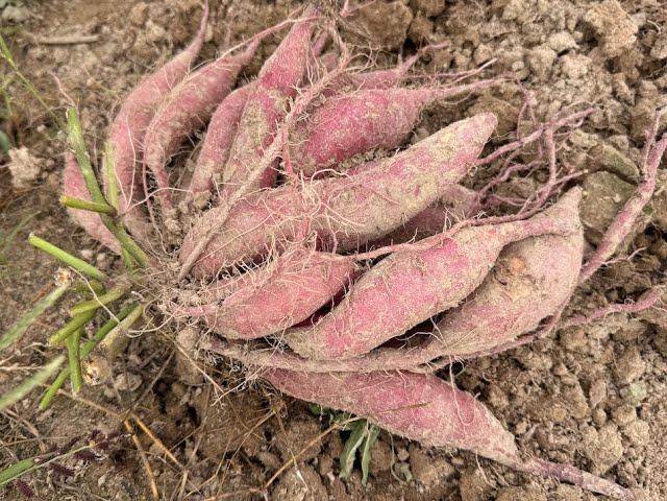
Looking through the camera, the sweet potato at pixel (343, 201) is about 16.9 in away.
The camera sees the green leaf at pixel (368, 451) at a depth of 18.1 in.
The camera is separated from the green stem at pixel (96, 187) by 16.6 in.
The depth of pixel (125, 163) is 18.7 in.
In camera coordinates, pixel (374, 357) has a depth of 17.3 in.
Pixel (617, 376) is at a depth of 18.7 in.
